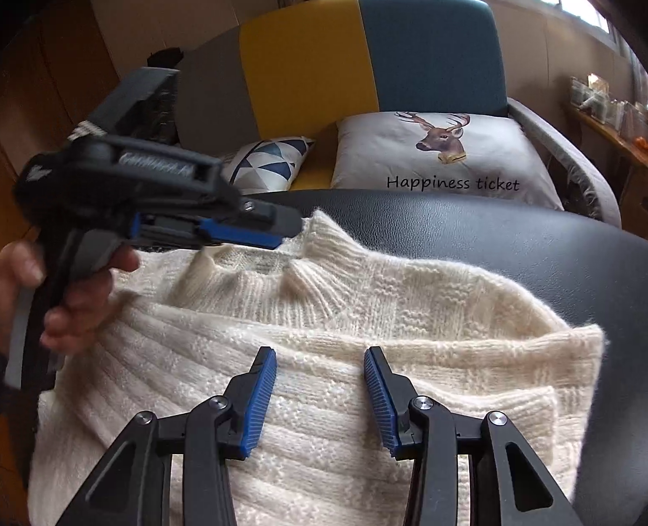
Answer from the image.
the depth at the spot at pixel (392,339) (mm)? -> Roughly 129 millimetres.
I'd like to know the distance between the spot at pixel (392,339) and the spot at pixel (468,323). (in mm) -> roughly 44 millimetres
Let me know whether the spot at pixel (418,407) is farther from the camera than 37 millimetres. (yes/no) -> Yes.
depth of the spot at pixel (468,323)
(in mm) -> Maybe 122 millimetres.
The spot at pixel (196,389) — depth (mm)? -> The camera is 115 millimetres from the spot at pixel (196,389).
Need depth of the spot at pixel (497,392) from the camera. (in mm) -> I'd say 93 millimetres.
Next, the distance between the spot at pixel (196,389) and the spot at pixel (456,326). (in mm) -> About 145 millimetres.
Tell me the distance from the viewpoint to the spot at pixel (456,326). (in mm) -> Looks like 124 millimetres.
